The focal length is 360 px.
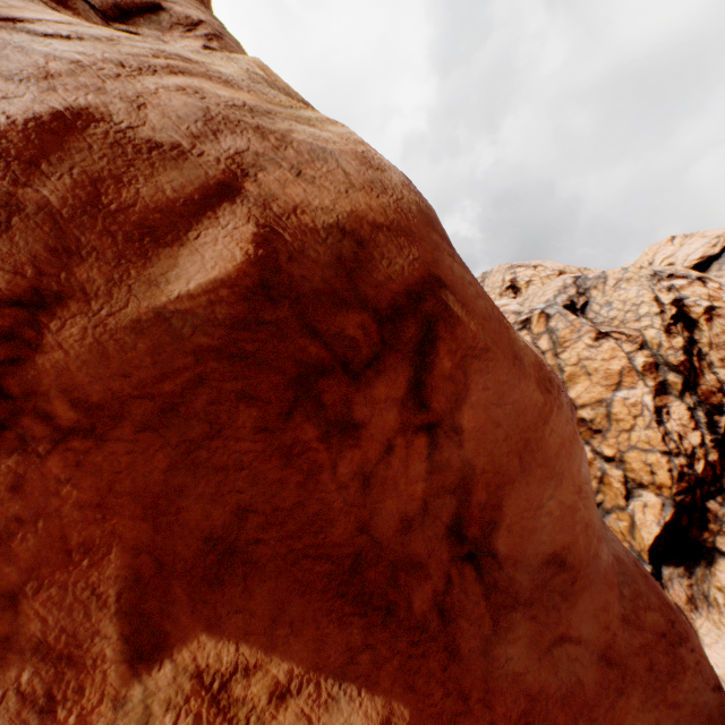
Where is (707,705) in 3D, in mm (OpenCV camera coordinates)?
(4973, 4941, 5227)

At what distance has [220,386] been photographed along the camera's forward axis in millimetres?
2955

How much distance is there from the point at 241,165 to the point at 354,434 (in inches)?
108

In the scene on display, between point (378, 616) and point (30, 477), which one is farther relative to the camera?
point (378, 616)

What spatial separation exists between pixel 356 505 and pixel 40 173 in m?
3.78

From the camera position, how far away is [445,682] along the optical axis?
3.26 meters

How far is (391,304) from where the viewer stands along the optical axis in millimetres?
3588

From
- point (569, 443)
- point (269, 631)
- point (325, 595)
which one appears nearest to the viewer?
point (269, 631)

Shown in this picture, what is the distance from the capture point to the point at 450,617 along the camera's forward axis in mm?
3510

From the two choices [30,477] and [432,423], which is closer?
[30,477]

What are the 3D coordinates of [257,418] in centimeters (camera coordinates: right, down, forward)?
(-88, 47, 304)

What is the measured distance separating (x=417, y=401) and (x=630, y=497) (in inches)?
860

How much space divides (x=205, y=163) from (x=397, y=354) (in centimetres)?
250

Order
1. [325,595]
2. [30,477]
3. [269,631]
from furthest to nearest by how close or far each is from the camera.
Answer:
[325,595]
[269,631]
[30,477]

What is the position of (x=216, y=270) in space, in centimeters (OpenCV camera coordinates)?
(-123, -78, 306)

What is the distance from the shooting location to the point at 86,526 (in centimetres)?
262

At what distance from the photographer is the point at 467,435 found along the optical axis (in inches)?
154

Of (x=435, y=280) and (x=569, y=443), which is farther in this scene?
(x=569, y=443)

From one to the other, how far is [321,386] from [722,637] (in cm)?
2416

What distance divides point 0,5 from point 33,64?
233cm

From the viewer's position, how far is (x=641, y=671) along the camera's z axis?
4.85 metres

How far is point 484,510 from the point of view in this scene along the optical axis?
4.05 metres

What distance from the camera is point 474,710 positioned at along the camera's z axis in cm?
329
